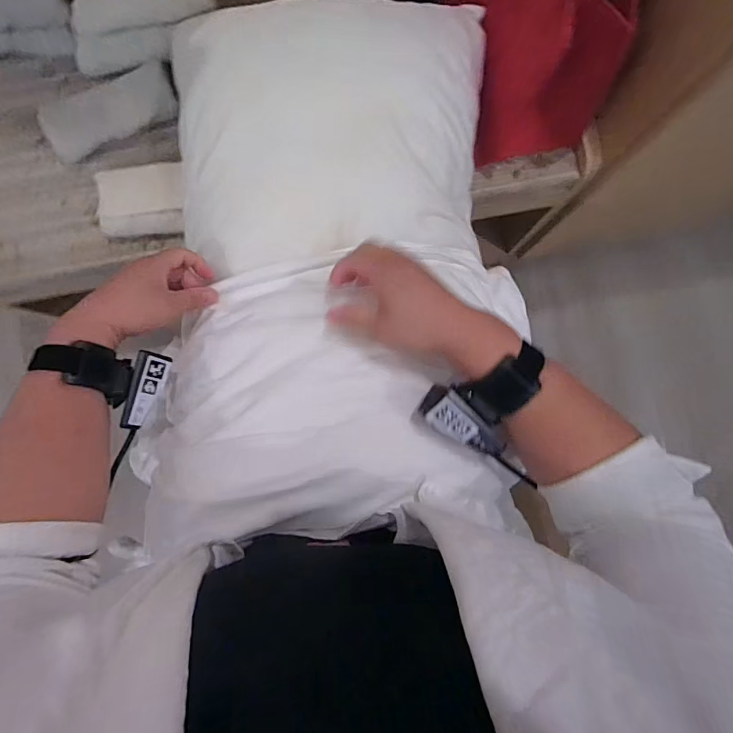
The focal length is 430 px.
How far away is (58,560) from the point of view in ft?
0.98

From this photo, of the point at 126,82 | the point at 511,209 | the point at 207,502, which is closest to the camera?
the point at 207,502

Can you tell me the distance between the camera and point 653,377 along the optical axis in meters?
1.15

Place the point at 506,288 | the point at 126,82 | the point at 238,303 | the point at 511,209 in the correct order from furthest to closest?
the point at 511,209
the point at 126,82
the point at 506,288
the point at 238,303

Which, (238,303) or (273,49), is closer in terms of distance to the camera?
(238,303)

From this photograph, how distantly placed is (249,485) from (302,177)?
31.6 cm

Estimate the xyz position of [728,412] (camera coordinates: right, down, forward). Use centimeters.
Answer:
(110.1, 13.8, 129.3)

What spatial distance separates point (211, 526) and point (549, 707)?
0.28 metres

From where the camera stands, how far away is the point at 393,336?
1.100 ft

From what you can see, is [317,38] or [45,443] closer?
[45,443]

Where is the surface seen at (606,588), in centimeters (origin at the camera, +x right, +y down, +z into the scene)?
(13.0, 12.0, 23.4)

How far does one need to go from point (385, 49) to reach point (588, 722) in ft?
1.96

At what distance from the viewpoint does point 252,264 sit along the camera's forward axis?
44.3 cm

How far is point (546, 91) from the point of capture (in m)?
0.50

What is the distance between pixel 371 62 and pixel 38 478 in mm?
517

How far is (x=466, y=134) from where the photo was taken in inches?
19.73

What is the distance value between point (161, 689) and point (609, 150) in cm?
76.0

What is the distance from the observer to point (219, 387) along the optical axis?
1.320 feet

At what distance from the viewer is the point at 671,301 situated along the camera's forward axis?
1085 millimetres

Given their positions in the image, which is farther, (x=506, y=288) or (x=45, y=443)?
(x=506, y=288)

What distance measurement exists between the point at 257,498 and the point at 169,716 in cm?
19.5

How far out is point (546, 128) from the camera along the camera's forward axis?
0.58m

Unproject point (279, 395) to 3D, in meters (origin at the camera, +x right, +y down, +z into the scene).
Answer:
(-0.079, 0.026, 0.391)
